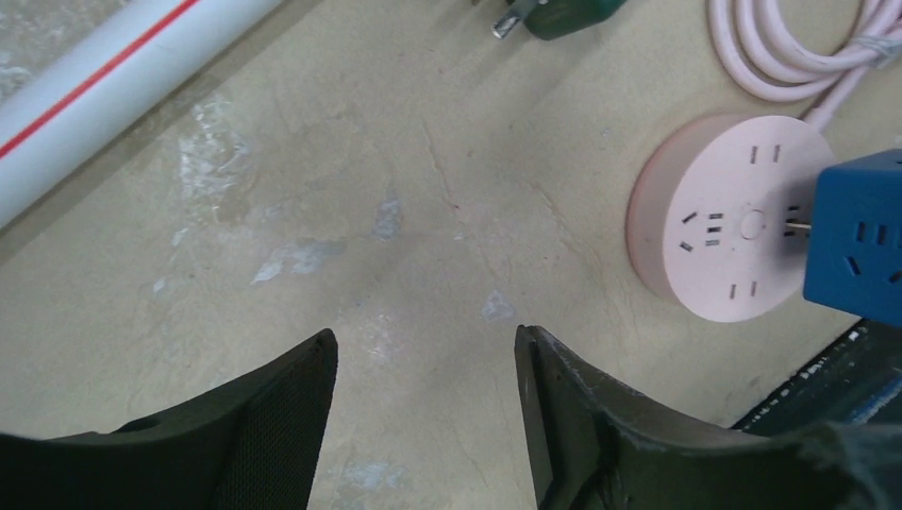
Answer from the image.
Along the image's vertical axis, the pale pink round socket disc is displaced from the blue square socket adapter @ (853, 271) in this direction: up.
to get centred horizontally in the frame, the pale pink round socket disc needs to go left.
For it to be horizontally centred in the picture, the blue square socket adapter would have to travel to the left.
